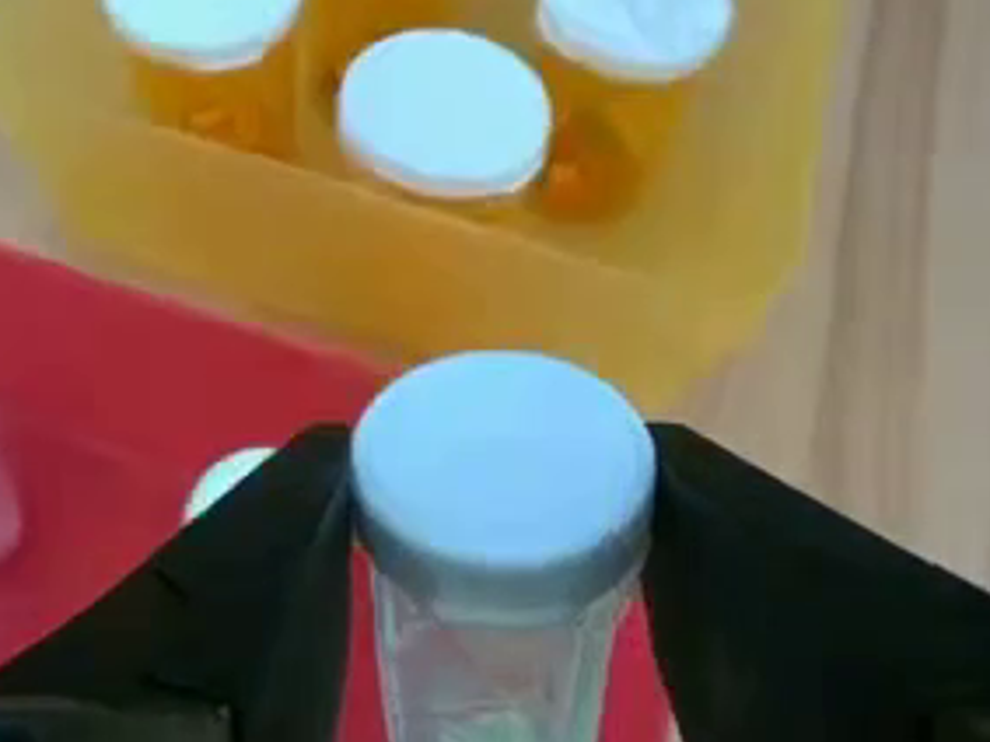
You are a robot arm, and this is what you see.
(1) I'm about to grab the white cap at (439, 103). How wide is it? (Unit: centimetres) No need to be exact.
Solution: 5 centimetres
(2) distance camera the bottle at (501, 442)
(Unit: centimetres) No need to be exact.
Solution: 10 centimetres
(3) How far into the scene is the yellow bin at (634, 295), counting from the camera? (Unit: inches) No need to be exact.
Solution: 9 inches
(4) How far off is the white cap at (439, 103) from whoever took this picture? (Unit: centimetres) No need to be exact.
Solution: 24 centimetres
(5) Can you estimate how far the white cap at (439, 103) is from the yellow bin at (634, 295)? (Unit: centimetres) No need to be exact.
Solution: 6 centimetres
